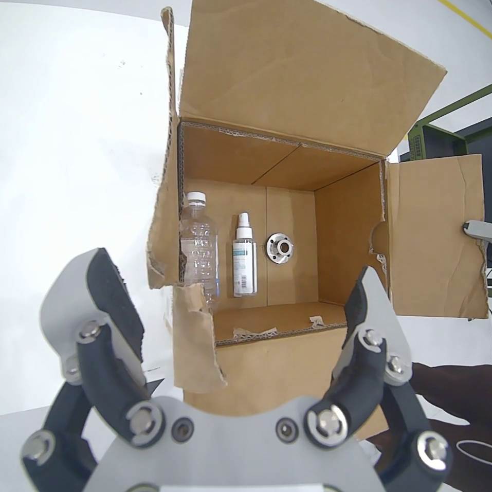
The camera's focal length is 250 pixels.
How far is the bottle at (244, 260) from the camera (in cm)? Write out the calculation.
Real span ≈ 13.8 cm
Endpoints: (243, 212), (245, 295)
Span in pixels = √((245 − 243)² + (295 − 212)²) = 83 px
Depth = focal length × real span ÷ span in pixels = 250 × 13.8 ÷ 83 = 41.6 cm
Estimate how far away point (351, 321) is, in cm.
10.2
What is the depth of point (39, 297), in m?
0.32
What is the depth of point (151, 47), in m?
0.39
